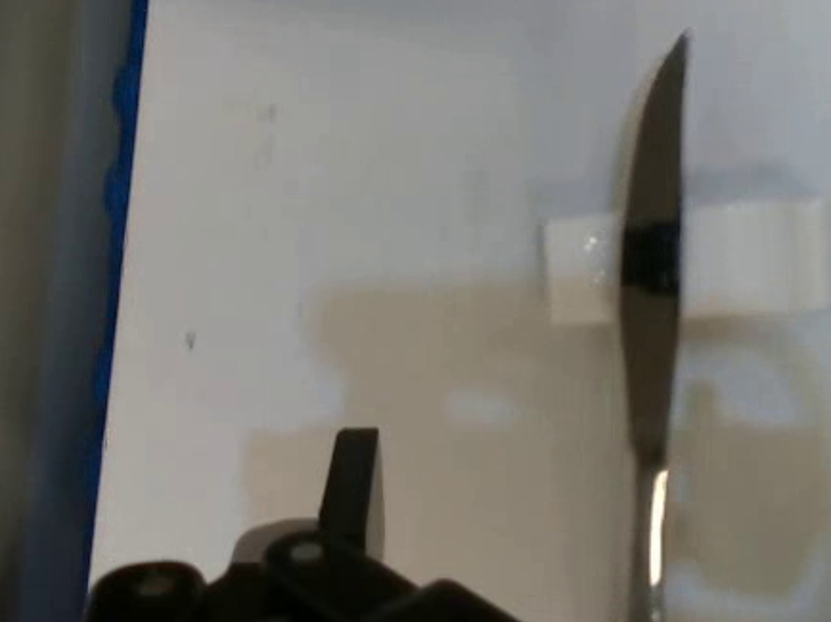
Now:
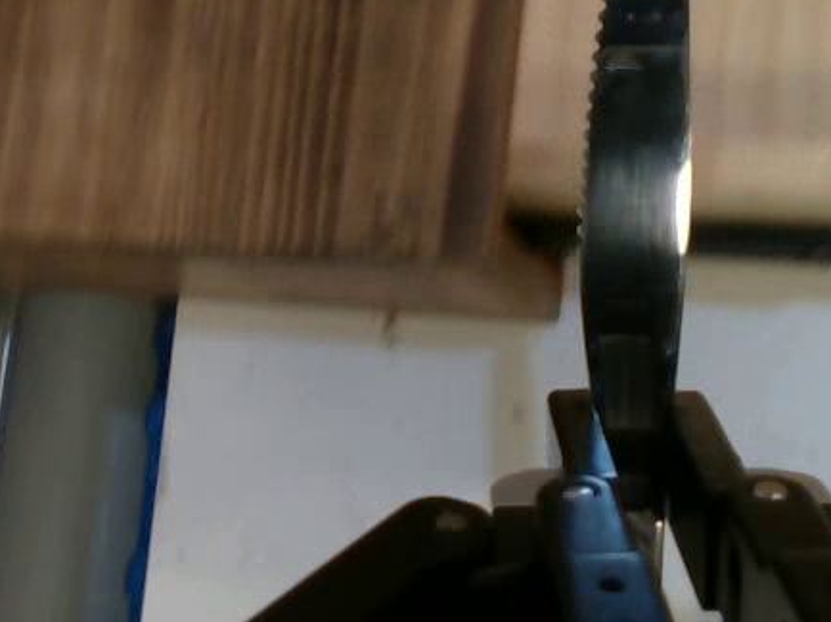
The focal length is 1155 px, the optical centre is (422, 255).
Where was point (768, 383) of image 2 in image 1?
out of view
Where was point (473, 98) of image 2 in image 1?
out of view
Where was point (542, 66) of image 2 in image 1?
out of view
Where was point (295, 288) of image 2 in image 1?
out of view
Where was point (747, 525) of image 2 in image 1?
on the gripper
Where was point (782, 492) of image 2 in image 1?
on the gripper
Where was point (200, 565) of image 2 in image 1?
out of view
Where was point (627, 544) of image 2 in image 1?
on the gripper
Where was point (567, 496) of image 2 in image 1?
on the gripper
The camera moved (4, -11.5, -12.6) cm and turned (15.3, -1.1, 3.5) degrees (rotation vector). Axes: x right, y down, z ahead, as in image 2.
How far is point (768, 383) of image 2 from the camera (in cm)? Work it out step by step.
Match in image 1: out of view, so can't triangulate
Estimated depth ≈ 44.9 cm
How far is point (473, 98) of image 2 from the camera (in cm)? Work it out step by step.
Match in image 1: out of view, so can't triangulate
Estimated depth ≈ 35.9 cm
